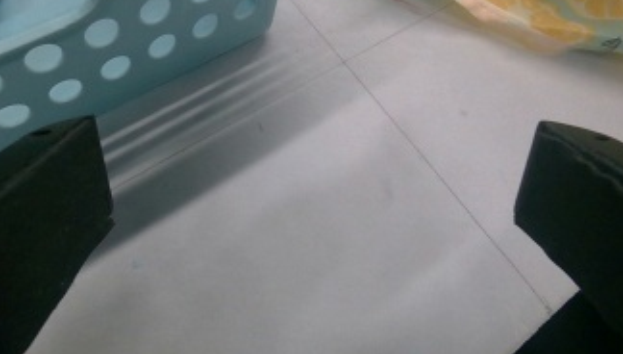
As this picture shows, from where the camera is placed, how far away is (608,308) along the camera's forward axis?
7.1 cm

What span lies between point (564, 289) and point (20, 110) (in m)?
0.17

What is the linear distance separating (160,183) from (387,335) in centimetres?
8.3

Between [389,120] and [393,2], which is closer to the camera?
[389,120]

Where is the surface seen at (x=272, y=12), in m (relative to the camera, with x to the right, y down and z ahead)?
(-0.014, -0.058, 0.146)

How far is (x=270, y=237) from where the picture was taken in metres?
0.13

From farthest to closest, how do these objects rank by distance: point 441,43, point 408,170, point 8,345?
point 441,43 > point 408,170 > point 8,345

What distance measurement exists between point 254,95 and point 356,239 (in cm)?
6.1

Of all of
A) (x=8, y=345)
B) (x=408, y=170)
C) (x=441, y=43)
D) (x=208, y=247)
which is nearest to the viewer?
(x=8, y=345)

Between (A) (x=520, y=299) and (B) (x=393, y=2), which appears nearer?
(A) (x=520, y=299)

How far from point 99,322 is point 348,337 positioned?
0.230 ft

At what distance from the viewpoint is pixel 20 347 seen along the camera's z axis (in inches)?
2.38

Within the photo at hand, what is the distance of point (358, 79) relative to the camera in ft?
0.51

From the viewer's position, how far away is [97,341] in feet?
0.36

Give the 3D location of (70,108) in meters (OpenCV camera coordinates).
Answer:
(-0.072, -0.020, 0.118)

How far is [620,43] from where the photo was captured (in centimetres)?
17.8

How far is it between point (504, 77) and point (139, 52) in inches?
5.33

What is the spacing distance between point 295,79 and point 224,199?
52 mm

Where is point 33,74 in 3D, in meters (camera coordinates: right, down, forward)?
(-0.069, -0.025, 0.098)

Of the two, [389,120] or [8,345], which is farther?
[389,120]

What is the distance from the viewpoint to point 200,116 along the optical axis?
0.14 metres

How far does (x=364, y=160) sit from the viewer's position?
0.472ft

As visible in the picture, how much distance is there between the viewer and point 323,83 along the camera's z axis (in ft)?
0.50
